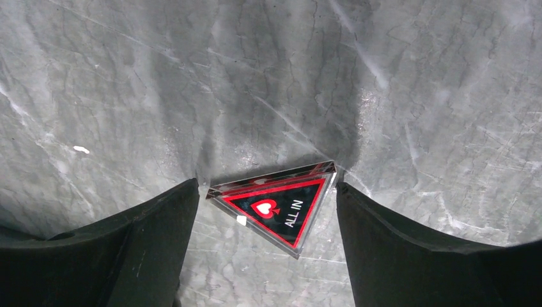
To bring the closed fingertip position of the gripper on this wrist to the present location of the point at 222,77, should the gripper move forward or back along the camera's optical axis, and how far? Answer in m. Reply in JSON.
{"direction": "back", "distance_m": 0.027}

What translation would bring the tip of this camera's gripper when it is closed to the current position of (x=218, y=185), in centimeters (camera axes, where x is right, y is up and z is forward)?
(-2.7, 0.0, 0.6)

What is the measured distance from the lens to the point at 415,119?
12.9 cm

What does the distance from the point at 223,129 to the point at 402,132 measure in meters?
0.09

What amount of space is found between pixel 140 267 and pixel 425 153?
0.438 feet

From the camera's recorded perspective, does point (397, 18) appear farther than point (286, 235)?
No

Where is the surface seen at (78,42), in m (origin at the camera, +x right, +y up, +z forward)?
(-0.084, 0.047, 0.117)

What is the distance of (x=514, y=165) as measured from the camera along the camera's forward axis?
0.14 metres

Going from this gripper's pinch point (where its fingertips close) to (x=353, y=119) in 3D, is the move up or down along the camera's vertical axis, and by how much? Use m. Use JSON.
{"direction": "up", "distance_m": 0.034}

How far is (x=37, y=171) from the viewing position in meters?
0.16

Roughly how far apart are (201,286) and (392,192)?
155 millimetres

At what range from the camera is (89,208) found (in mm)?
170

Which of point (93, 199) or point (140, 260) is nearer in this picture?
point (140, 260)

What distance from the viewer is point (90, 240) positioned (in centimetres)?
7.0

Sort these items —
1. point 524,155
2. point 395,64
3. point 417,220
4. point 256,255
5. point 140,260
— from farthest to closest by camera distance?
point 256,255
point 417,220
point 524,155
point 395,64
point 140,260

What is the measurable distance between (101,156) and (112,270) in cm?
9.5

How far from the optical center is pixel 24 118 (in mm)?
138

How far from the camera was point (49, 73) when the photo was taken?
0.409ft

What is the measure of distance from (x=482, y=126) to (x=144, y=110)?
16.1 centimetres

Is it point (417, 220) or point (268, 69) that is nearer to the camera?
point (268, 69)

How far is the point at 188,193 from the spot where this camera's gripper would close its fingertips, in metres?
0.04

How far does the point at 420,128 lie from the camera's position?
5.16 inches

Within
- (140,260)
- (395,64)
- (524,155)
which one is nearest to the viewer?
(140,260)

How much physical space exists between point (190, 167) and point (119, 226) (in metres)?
0.07

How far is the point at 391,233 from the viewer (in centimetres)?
8.0

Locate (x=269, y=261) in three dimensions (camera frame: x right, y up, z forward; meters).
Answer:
(-0.005, -0.075, 0.190)

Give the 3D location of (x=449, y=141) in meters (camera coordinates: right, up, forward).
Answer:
(0.085, 0.005, 0.134)
